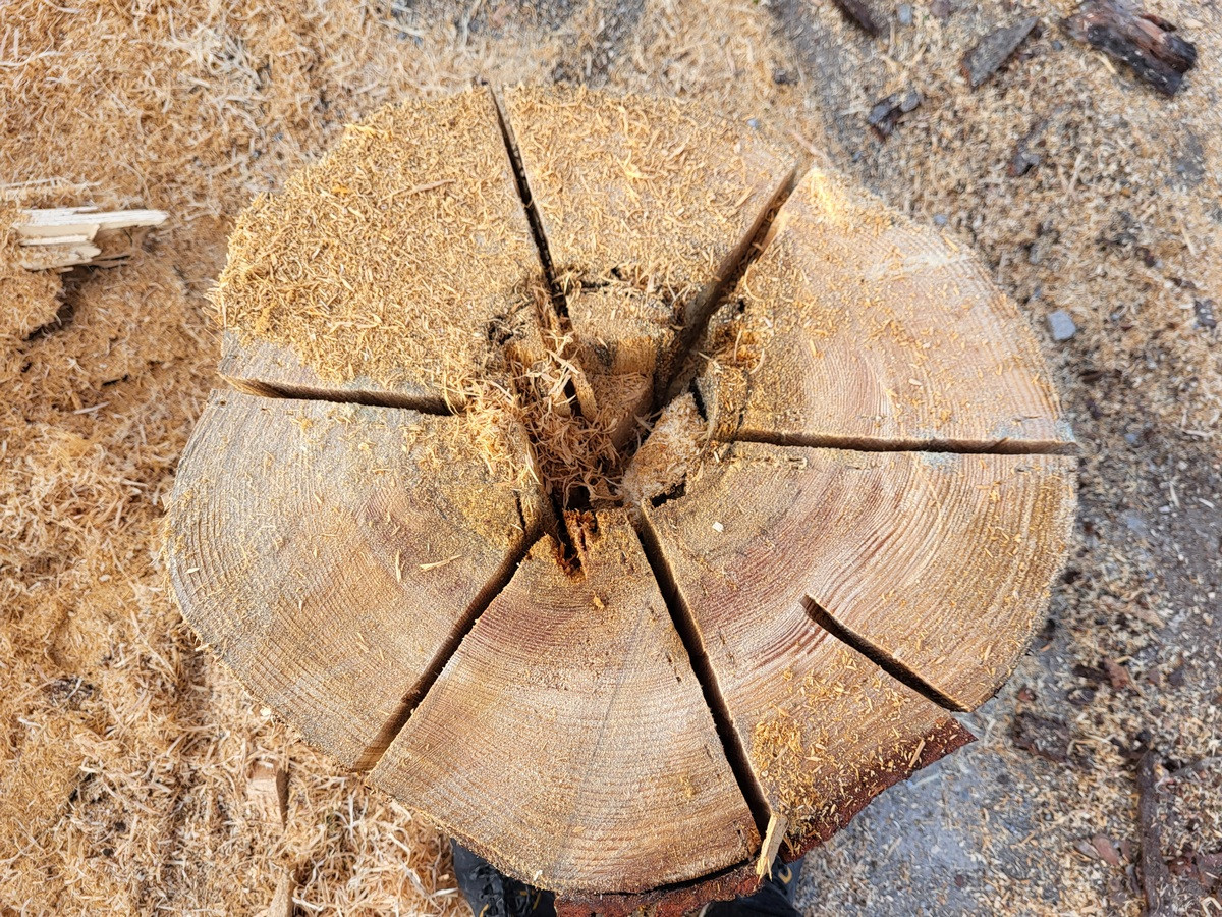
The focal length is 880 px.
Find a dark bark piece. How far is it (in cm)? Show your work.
Pixel: (995, 50)
Edge pixels: (964, 75), (1034, 16)
Size in pixels = sqrt((1034 - 964)^2 + (75 - 16)^2) = 92 px
True size: about 6.7 cm
Depth = focal length * true size / size in pixels = 880 * 6.7 / 92 = 64.1 cm
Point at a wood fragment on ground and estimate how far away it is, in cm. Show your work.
Pixel: (81, 236)
Edge pixels: (19, 243), (164, 221)
Size in pixels = sqrt((164 - 19)^2 + (243 - 221)^2) = 147 px
True size: about 10.0 cm
Depth = focal length * true size / size in pixels = 880 * 10.0 / 147 = 59.9 cm
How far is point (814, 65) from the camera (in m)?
0.683
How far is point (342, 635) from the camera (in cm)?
37.7
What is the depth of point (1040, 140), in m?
0.621
